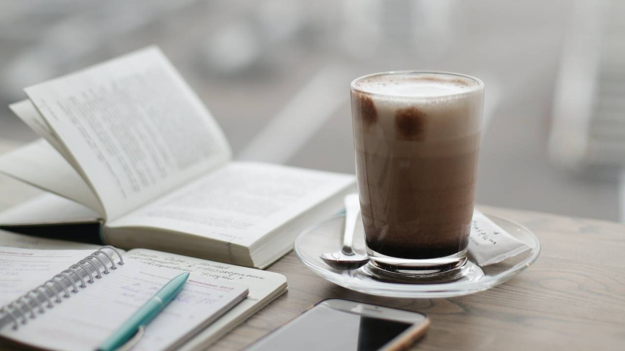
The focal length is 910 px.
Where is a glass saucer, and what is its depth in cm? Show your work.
Pixel: (409, 286)
Edges: (299, 259), (533, 262)
Apparent size = √((533 - 299)² + (262 - 259)²) = 234 px
Physical size ≈ 12.8 cm
Distance = focal length · physical size / apparent size = 910 · 12.8 / 234 = 49.8 cm
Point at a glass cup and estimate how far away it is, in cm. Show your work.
Pixel: (416, 166)
Edges: (416, 71), (416, 275)
Apparent size = 275 - 71 = 204 px
Physical size ≈ 11.2 cm
Distance = focal length · physical size / apparent size = 910 · 11.2 / 204 = 50.0 cm
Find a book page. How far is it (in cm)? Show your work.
Pixel: (239, 202)
Edges: (104, 233), (352, 181)
Apparent size = √((352 - 104)² + (233 - 181)²) = 253 px
Physical size ≈ 16.8 cm
Distance = focal length · physical size / apparent size = 910 · 16.8 / 253 = 60.4 cm
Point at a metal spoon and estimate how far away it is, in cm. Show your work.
Pixel: (348, 237)
Edges: (343, 268), (354, 193)
Apparent size = √((354 - 343)² + (268 - 193)²) = 76 px
Physical size ≈ 4.4 cm
Distance = focal length · physical size / apparent size = 910 · 4.4 / 76 = 52.7 cm
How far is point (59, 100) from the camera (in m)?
0.595
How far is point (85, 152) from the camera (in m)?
0.589
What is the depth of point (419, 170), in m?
0.488
